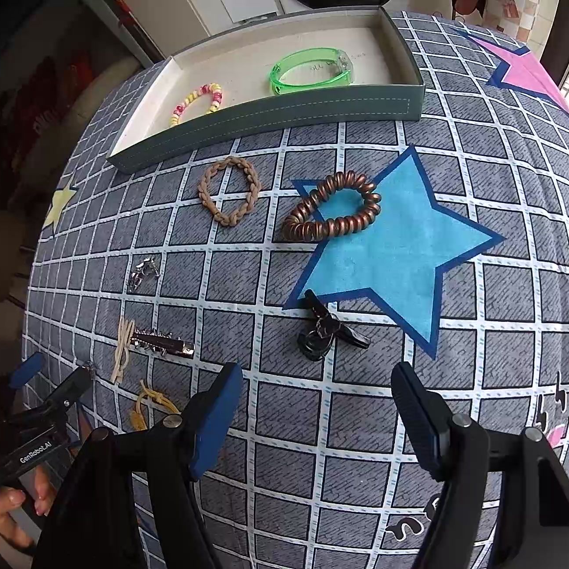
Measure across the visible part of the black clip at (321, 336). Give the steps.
True span ≈ 2.6 cm
Endpoints: (305, 356), (337, 318)
Span in the image = √((337 − 305)² + (356 − 318)²) = 50 px
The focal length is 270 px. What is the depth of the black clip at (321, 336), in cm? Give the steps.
Depth = focal length × true span ÷ span in the image = 270 × 2.6 ÷ 50 = 14.0 cm
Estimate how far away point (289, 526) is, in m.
0.13
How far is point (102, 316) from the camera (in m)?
0.19
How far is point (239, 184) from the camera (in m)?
0.18
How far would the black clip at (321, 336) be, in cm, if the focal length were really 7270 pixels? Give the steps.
Depth = focal length × true span ÷ span in the image = 7270 × 2.6 ÷ 50 = 378.0 cm
